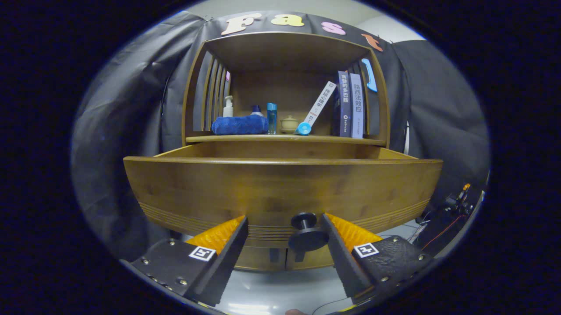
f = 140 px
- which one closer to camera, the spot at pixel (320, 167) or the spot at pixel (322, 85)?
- The spot at pixel (320, 167).
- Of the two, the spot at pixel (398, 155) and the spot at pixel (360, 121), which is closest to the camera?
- The spot at pixel (398, 155).
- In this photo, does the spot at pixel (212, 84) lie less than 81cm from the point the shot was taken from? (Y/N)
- Y.
